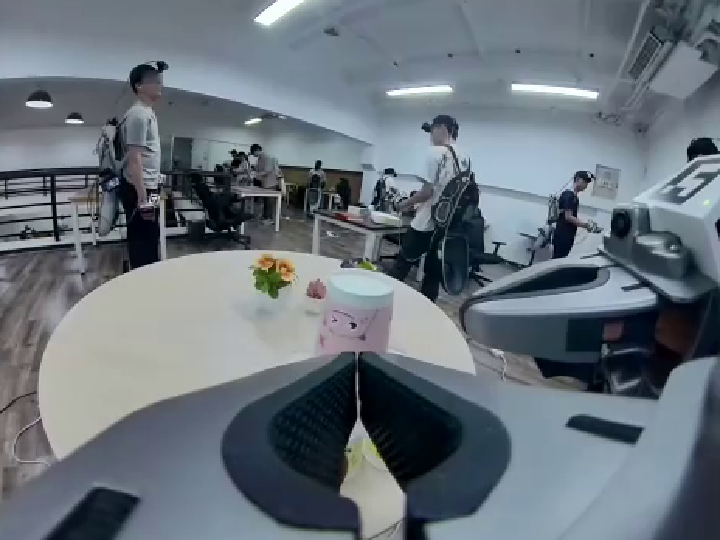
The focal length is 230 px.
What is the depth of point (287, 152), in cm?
558.8
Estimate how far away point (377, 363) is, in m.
0.094
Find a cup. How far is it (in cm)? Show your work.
Position in the image: (357, 314)
Opposite edges: (322, 310), (392, 320)
Size in pixels = √((392 − 322)² + (320 − 310)²) = 71 px
Actual size ≈ 5.3 cm
Distance from the camera = focal length × actual size ÷ size in pixels = 230 × 5.3 ÷ 71 = 17.2 cm
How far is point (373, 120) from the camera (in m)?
5.425
